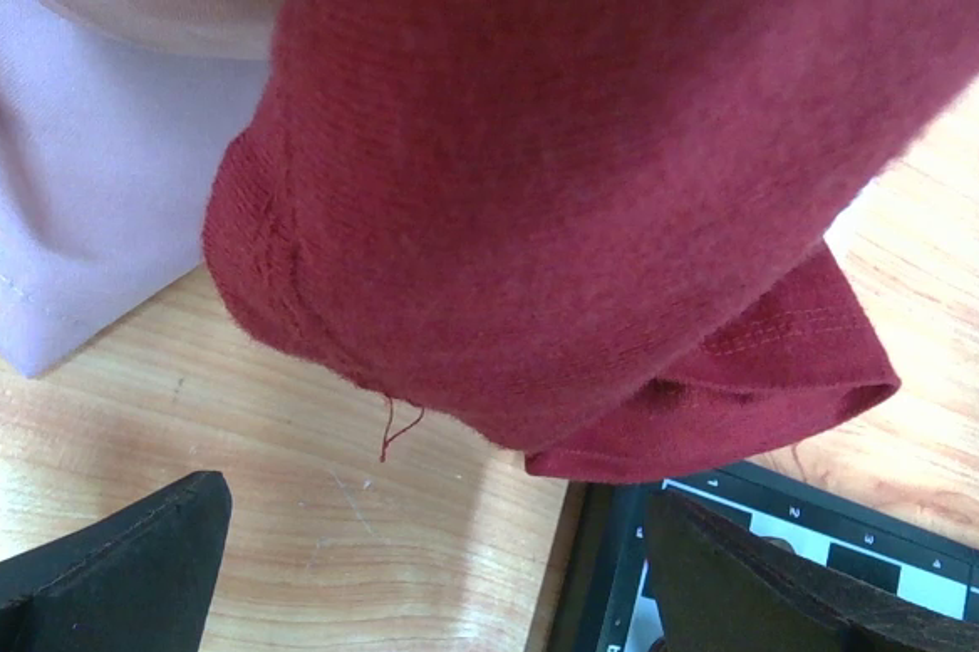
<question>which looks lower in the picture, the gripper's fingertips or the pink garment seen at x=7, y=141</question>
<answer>the gripper's fingertips</answer>
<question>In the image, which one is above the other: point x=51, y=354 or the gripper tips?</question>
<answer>point x=51, y=354</answer>
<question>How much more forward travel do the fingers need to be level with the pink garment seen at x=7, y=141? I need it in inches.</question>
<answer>2.1</answer>
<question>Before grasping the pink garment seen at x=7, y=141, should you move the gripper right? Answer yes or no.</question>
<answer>no</answer>
